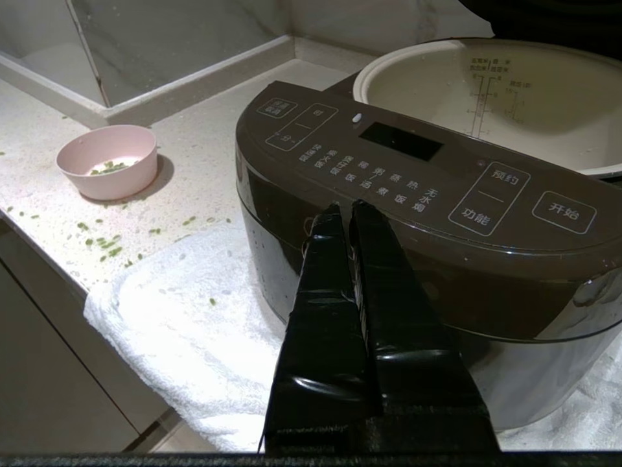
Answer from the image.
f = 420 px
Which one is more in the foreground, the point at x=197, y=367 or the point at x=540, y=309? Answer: The point at x=540, y=309.
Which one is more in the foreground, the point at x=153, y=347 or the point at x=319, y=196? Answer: The point at x=319, y=196.
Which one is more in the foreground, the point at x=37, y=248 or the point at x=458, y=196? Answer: The point at x=458, y=196.
